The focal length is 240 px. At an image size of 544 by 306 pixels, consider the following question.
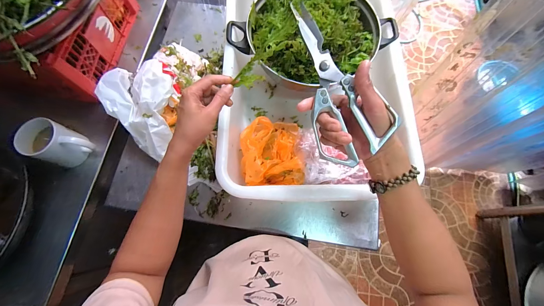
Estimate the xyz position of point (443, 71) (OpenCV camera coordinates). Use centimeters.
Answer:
(35.0, -16.7, 48.6)

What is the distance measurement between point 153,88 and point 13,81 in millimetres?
465

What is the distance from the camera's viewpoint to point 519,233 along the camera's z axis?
106.9cm

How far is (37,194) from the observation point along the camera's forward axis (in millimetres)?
488

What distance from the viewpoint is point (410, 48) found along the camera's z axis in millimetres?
1589

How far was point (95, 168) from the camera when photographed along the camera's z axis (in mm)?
532

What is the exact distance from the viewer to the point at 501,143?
97.4cm

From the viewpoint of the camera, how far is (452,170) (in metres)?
1.361

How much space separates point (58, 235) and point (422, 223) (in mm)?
666

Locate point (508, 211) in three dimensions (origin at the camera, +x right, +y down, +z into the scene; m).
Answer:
(1.127, 0.280, 1.136)

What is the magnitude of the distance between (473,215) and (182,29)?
5.253 ft

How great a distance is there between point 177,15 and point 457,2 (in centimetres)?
202.1

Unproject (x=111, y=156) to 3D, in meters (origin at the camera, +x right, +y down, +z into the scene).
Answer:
(-0.382, 0.009, 0.565)

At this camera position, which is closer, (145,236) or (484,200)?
(145,236)

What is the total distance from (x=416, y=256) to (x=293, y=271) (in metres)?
0.161

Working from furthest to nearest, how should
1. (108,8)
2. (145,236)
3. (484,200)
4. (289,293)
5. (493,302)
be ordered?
(484,200) > (493,302) > (108,8) > (145,236) > (289,293)

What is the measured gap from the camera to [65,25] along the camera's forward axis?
0.440 meters

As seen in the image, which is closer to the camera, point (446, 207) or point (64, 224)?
point (64, 224)

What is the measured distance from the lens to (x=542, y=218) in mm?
978

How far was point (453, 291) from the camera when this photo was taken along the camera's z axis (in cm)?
28.7

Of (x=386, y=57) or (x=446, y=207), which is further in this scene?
(x=446, y=207)

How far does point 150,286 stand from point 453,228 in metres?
1.500

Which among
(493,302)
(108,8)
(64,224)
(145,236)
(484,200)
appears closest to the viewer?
(145,236)
